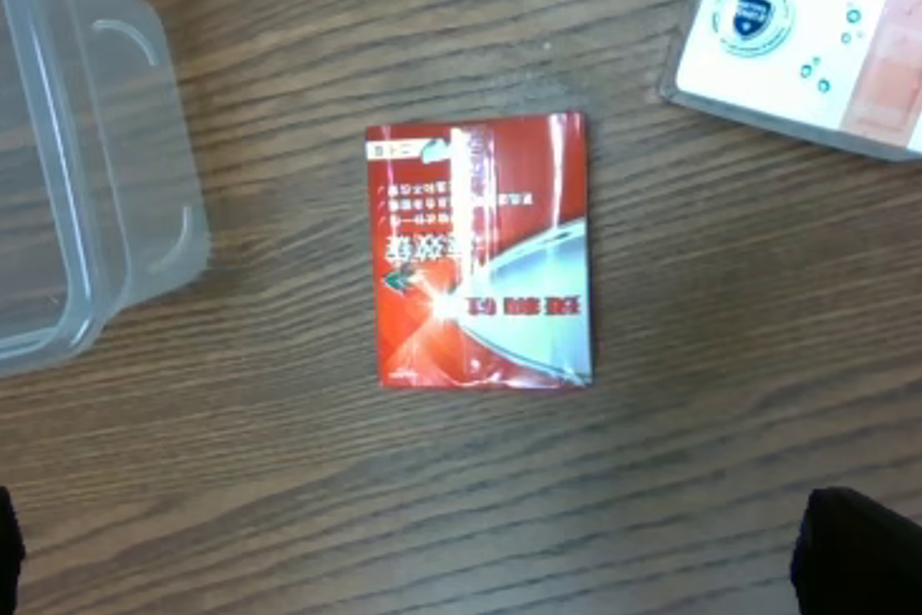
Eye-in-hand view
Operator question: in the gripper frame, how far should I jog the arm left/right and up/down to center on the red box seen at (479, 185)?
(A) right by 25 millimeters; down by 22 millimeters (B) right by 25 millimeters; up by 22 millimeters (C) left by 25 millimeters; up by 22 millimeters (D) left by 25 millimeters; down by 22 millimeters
A
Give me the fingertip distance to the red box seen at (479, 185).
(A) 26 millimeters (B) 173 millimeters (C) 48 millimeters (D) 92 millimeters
B
